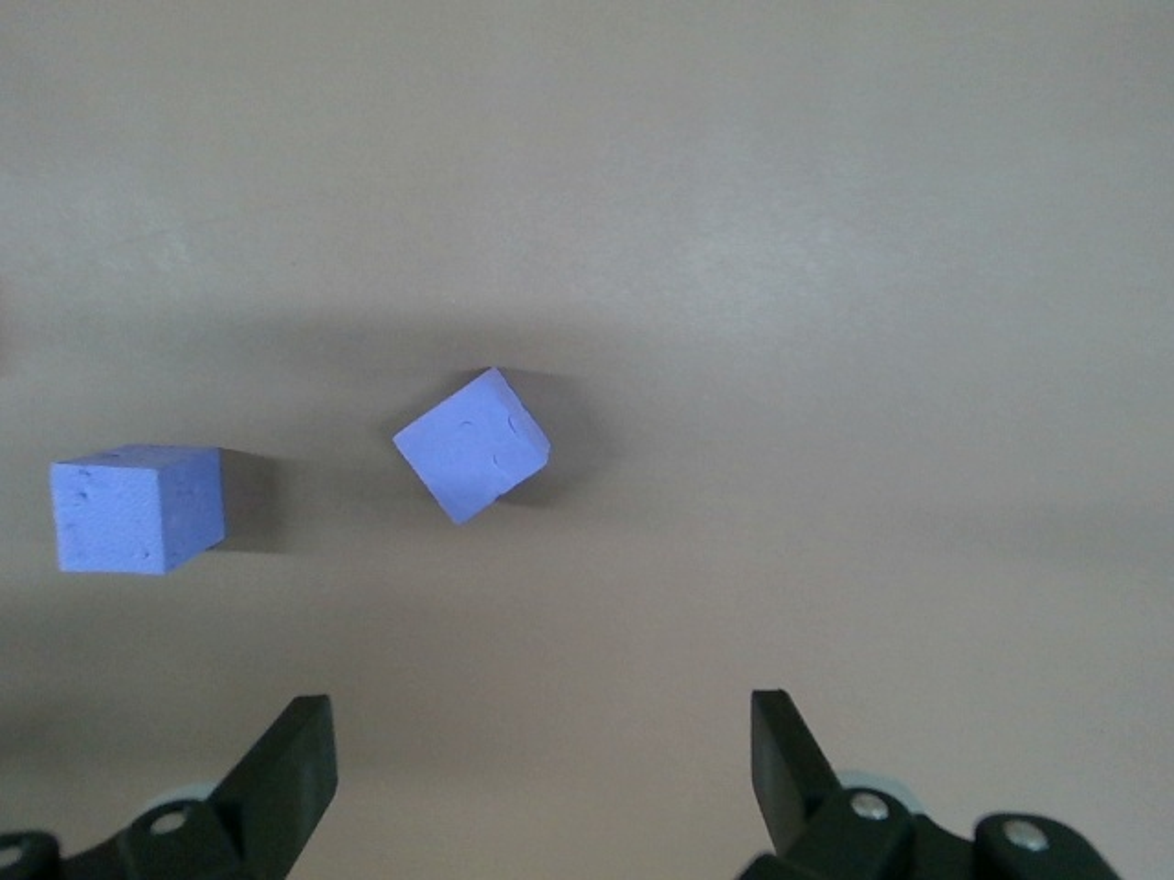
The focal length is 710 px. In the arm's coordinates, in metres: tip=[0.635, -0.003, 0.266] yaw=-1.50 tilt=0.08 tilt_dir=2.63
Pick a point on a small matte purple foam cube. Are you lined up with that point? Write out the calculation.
Small matte purple foam cube: at (136, 508)
Where the gripper would land: (588, 459)
Offset right in the image: about -0.242 m
Offset up in the image: about -0.013 m
Image right, in the arm's axes = (cos(yaw), sin(yaw)) = (cos(-1.50), sin(-1.50)) = (0.071, -0.997)
Image up, in the arm's axes = (-sin(yaw), cos(yaw)) = (0.997, 0.071)
Move = offset right * image right + offset up * image up = -0.242 * (0.071, -0.997) + (-0.013) * (0.997, 0.071) = (-0.030, 0.240) m
Goal = tip + move = (0.635, -0.003) + (-0.030, 0.240) = (0.605, 0.237) m
Distance to move = sqrt((-0.030)^2 + 0.240^2) = 0.242 m
Lined up (within 0.02 m)? 0.242 >= 0.02, so no
